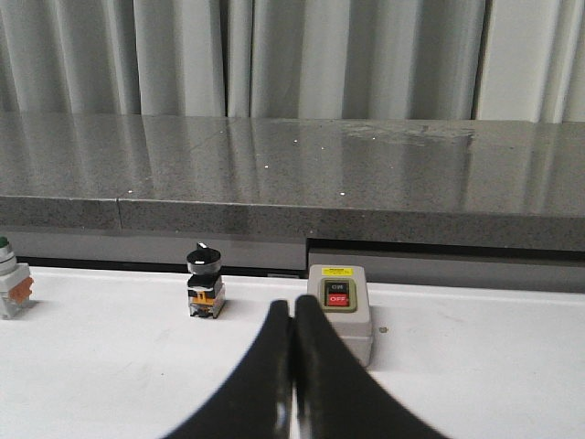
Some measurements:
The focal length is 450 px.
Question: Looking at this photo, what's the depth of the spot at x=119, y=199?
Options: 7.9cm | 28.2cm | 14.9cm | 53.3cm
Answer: 53.3cm

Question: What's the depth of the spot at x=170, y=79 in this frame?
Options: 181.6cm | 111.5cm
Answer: 111.5cm

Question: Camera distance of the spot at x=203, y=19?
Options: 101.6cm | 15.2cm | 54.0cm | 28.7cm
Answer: 101.6cm

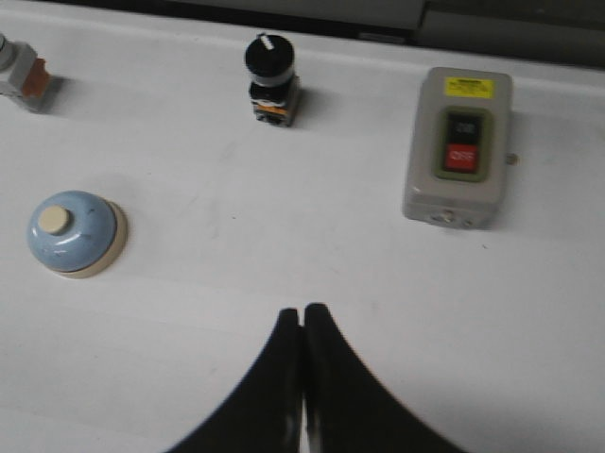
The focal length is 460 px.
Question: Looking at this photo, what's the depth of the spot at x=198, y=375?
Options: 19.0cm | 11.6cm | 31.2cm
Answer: 31.2cm

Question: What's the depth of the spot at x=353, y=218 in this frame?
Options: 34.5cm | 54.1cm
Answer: 34.5cm

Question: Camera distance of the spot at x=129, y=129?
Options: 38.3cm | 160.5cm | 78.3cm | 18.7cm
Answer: 38.3cm

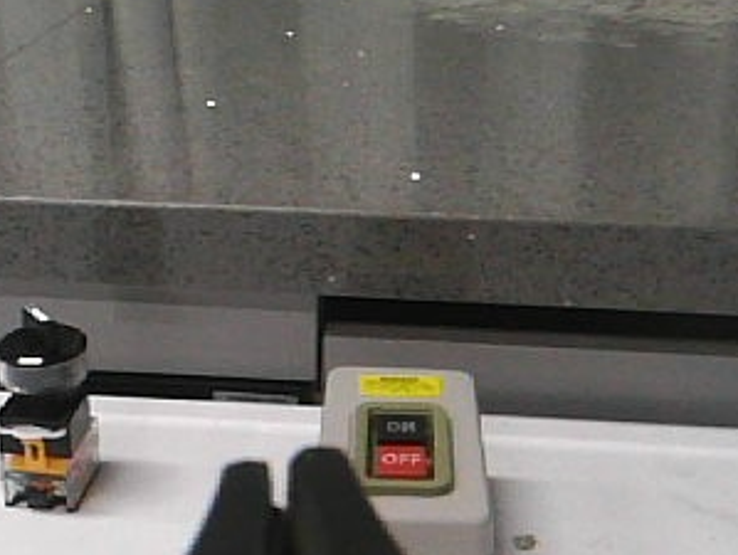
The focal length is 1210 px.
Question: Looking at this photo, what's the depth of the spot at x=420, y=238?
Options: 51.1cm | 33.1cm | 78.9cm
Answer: 51.1cm

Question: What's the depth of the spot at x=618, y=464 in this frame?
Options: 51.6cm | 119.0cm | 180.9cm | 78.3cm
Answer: 51.6cm

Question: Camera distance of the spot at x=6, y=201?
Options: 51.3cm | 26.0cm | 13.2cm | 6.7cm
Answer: 51.3cm

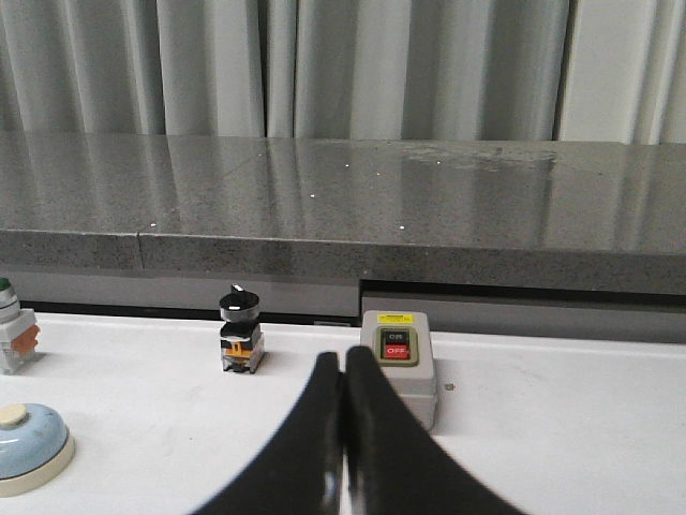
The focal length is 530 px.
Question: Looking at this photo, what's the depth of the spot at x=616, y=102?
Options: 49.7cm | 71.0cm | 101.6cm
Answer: 101.6cm

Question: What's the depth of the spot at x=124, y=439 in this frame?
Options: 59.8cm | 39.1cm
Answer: 39.1cm

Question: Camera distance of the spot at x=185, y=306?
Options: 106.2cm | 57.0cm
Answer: 57.0cm

